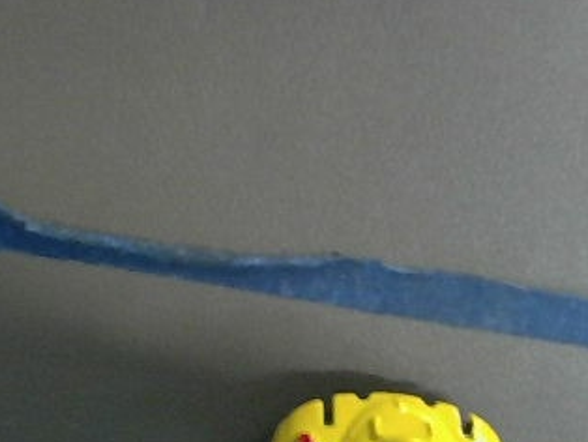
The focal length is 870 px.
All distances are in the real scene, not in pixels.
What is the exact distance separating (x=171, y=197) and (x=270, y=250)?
2.0 cm

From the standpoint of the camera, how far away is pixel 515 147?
0.516 feet

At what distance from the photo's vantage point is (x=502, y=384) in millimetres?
164

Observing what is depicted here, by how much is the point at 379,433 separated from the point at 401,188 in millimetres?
43

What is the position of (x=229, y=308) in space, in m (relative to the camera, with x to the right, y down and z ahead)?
(-0.012, 0.016, 0.157)

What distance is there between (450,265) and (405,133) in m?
0.03

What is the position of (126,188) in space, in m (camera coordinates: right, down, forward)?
(-0.030, -0.006, 0.152)

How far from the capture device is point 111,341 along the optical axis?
156 millimetres

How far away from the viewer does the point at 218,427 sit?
16.0 cm

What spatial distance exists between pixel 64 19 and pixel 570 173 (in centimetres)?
9.3

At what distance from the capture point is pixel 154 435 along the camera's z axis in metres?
0.16

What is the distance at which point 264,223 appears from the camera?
155 mm

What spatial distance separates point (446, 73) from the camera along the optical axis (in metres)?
0.15

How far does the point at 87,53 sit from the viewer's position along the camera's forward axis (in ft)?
0.49

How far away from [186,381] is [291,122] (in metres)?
0.05

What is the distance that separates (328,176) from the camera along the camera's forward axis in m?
0.15

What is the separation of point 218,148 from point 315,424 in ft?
0.17

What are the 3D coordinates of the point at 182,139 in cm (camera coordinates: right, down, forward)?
(-2.0, -1.4, 15.2)
